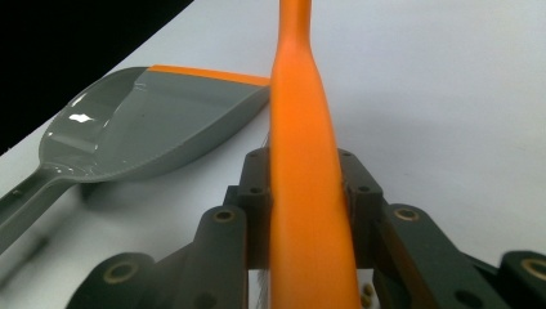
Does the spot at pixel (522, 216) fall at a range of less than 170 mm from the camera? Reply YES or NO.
YES

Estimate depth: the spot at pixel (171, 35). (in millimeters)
around 375 mm

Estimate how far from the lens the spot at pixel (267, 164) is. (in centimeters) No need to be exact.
around 9 cm

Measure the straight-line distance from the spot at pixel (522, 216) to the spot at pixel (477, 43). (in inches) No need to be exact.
around 5 in

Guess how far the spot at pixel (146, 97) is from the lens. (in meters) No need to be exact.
around 0.28 m

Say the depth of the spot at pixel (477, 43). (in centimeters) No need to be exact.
around 19 cm

